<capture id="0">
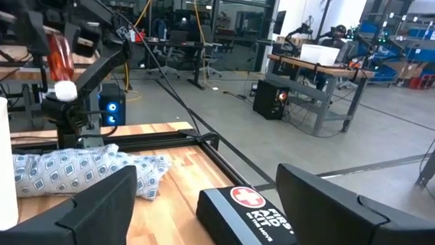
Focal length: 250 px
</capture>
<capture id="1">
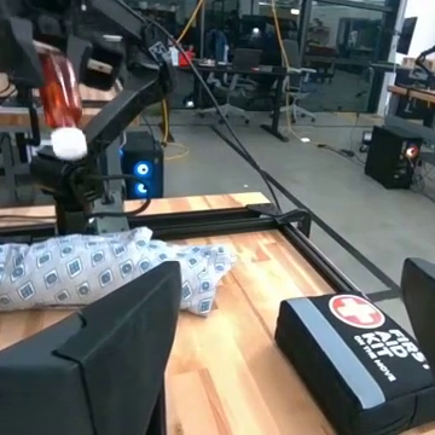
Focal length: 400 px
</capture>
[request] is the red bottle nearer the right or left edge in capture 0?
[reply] Left
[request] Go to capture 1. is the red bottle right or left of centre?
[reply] Left
